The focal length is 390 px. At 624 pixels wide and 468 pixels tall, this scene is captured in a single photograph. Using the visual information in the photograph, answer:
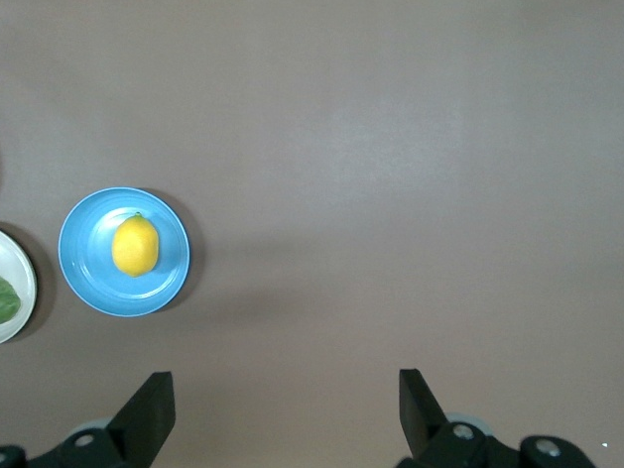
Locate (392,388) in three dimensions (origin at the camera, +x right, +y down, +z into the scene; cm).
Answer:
(13.1, 25.2, 62.3)

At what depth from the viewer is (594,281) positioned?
1.971 feet

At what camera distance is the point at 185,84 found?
0.576 metres

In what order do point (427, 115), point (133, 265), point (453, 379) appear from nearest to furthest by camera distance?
point (133, 265)
point (427, 115)
point (453, 379)

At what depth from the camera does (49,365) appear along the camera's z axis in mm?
625

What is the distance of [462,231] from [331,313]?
9.52 inches

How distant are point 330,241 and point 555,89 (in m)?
0.407

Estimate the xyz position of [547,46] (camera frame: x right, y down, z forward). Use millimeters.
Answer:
(349, -279, 564)

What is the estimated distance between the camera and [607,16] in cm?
55.9

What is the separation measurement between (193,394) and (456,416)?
432mm

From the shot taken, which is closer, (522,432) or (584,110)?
(584,110)

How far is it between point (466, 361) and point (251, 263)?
381 millimetres

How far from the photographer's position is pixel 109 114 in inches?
22.92

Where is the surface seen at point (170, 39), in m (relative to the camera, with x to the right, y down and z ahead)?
(-0.211, -0.291, 0.570)

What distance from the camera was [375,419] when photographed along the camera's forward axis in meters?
0.629

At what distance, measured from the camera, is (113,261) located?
549 mm

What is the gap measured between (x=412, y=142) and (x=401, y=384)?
491 mm

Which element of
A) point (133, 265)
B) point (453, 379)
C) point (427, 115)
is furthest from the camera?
point (453, 379)

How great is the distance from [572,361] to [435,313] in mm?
242

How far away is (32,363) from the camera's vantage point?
24.61 inches

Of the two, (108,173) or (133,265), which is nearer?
(133,265)

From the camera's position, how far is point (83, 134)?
1.922 feet
